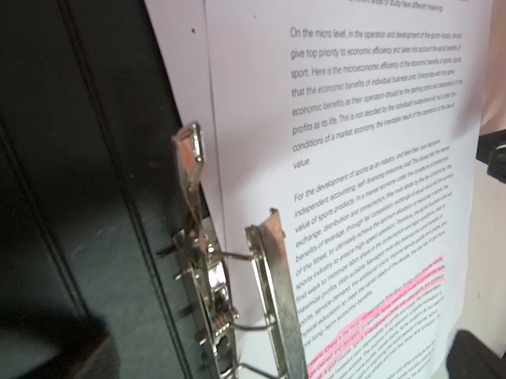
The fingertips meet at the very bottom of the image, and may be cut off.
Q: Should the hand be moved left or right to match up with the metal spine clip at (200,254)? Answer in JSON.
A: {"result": "left"}
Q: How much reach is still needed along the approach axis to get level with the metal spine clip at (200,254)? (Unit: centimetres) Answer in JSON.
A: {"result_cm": 2.1}
